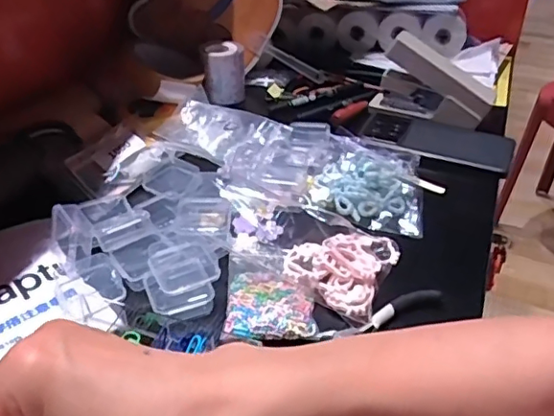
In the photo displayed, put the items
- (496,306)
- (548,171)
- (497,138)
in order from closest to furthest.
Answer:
(497,138)
(496,306)
(548,171)

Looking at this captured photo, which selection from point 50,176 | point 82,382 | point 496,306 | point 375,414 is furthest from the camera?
point 496,306

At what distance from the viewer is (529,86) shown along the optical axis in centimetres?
217.1

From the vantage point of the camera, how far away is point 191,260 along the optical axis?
435mm

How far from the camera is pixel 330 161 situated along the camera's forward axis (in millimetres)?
530

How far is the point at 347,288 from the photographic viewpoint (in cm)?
42.1

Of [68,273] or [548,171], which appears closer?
[68,273]

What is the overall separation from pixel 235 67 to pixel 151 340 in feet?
1.236

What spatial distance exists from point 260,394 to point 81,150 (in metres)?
0.360

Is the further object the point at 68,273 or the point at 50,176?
the point at 50,176

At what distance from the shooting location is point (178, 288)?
404 millimetres

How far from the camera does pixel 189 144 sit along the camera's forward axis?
1.851 feet

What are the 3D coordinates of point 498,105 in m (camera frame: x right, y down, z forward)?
(0.271, -0.125, 0.685)

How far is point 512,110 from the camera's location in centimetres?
200.3

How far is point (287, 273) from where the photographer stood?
425mm

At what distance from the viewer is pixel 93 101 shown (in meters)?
0.596

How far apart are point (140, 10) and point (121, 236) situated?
13.60 inches

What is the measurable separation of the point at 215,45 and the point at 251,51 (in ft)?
0.202

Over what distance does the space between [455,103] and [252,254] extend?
0.990ft

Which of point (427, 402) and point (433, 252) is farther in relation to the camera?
point (433, 252)

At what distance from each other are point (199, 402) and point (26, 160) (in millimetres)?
341

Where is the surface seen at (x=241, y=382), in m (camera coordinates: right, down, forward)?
(-0.016, 0.080, 0.255)

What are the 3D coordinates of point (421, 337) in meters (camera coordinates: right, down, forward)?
(0.076, 0.069, 0.295)
